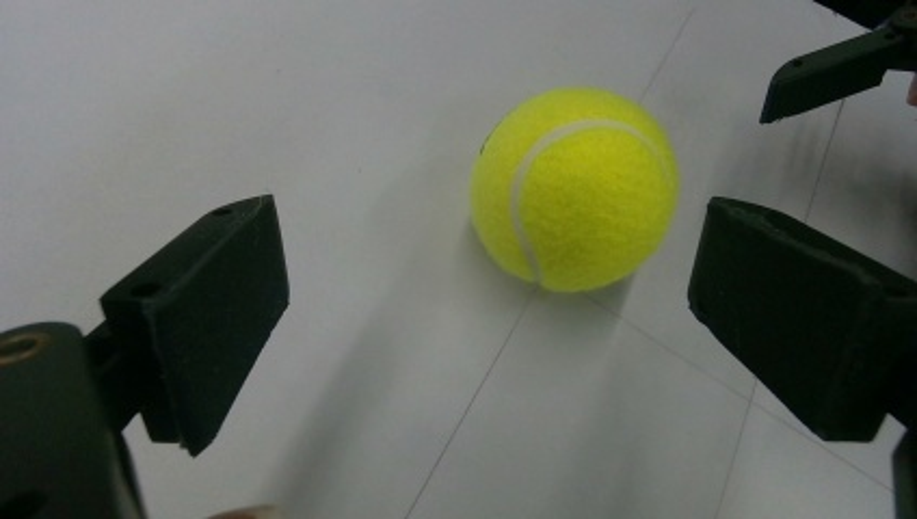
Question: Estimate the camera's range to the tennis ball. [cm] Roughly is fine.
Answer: I'd estimate 13 centimeters.

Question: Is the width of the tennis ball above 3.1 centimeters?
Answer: yes

